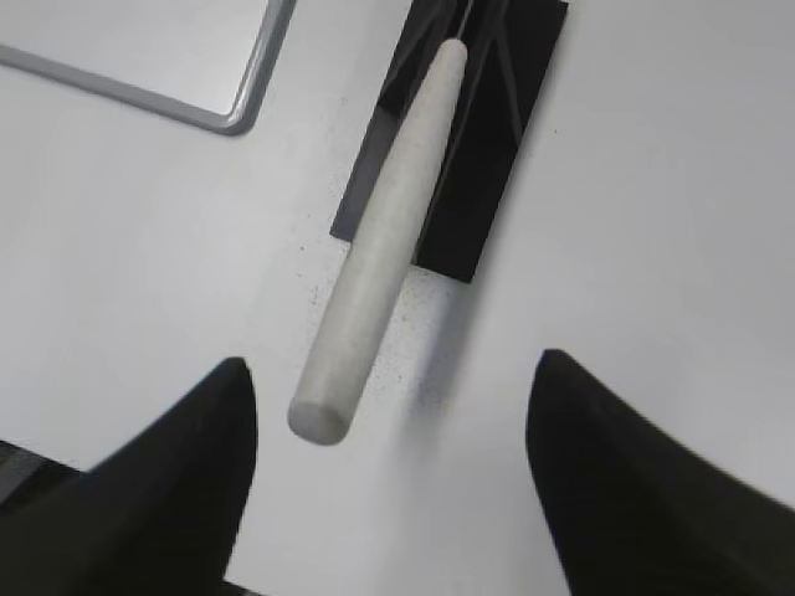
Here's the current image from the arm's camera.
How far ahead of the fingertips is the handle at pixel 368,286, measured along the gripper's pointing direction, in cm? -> 5.4
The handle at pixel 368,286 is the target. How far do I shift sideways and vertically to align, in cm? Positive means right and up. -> [-0.6, +0.0]
